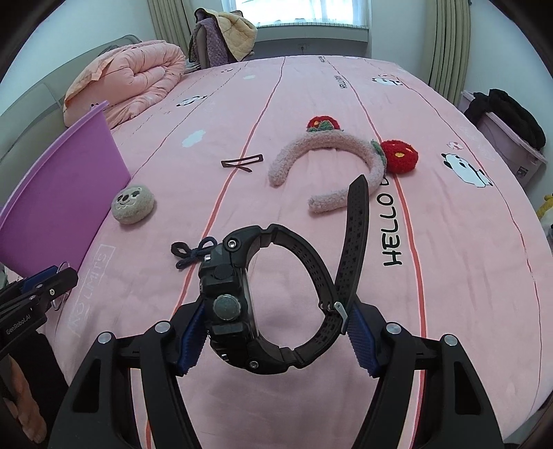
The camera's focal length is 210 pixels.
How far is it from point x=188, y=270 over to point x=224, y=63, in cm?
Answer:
174.8
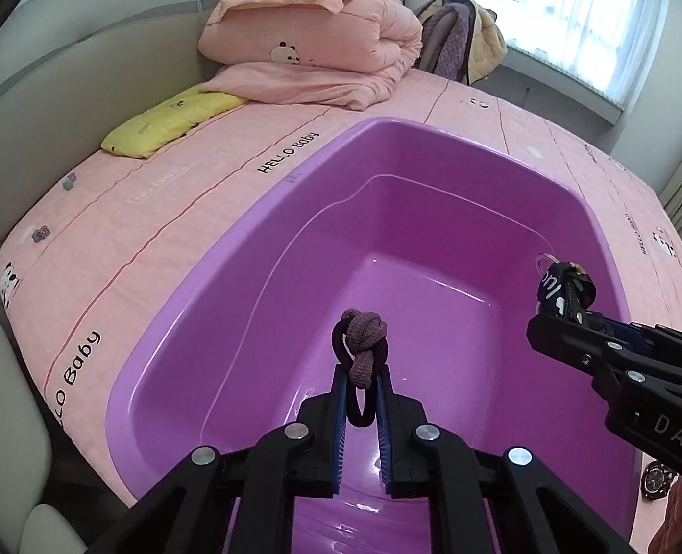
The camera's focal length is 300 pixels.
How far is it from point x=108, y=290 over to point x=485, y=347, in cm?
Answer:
51.1
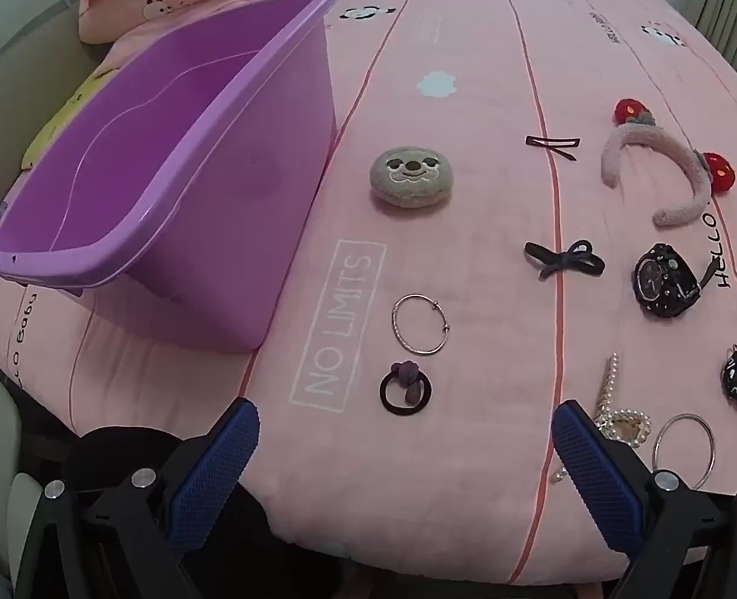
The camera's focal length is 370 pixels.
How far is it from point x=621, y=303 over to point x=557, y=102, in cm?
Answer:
31.4
